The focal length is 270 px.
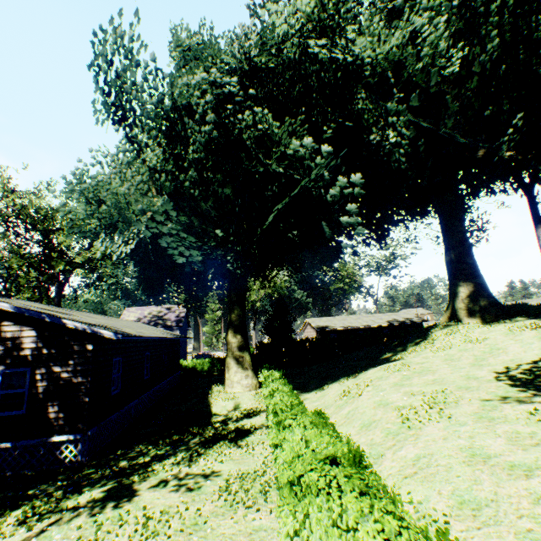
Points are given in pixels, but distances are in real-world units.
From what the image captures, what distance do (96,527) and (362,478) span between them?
6281 mm

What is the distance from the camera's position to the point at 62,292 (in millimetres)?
29547

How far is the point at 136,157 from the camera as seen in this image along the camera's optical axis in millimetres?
13148

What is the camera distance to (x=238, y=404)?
16219 millimetres

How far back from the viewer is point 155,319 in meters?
49.5

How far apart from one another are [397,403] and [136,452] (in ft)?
33.3

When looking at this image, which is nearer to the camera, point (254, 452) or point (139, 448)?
point (254, 452)

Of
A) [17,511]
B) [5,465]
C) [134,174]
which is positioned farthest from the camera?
[134,174]

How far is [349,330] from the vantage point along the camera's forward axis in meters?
47.8

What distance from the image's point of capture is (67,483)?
848 centimetres

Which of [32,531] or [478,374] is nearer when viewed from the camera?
[32,531]

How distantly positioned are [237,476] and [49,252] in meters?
33.4

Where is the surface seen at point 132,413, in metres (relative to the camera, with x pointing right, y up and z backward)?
(-7.50, -7.78, -14.68)

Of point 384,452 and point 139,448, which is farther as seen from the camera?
point 139,448

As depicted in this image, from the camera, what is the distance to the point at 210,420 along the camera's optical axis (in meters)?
13.9

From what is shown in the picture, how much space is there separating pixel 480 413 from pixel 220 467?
8176 mm

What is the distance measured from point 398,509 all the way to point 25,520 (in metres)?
9.07

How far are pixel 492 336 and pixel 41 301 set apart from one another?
42172mm

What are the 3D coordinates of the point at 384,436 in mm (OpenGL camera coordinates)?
(3379, -4936, -8039)

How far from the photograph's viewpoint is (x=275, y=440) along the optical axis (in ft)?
17.7

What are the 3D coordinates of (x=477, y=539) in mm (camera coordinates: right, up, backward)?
(3468, -4518, -4539)

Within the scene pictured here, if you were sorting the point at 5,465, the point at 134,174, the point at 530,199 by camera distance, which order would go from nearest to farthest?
the point at 5,465 → the point at 134,174 → the point at 530,199

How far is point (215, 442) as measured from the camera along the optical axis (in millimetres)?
10852
